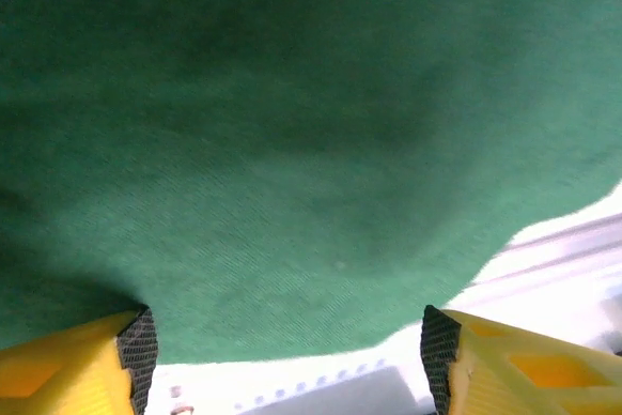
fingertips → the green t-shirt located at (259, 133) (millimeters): 46
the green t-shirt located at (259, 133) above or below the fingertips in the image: above
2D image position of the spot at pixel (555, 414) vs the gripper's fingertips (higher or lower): lower
